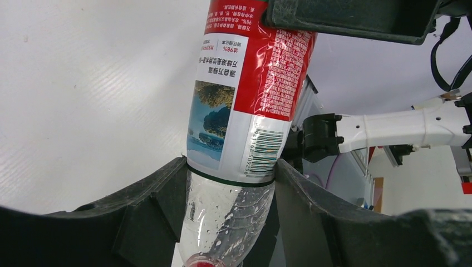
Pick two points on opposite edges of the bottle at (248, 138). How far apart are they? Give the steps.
Actual size ≈ 5.3 cm
Opposite edges: (188, 126), (283, 145)
Size in pixels = sqrt((283 - 188)^2 + (145 - 126)^2) = 97 px
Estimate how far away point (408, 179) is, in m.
2.397
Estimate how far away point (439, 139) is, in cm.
39.0
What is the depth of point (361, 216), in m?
0.062
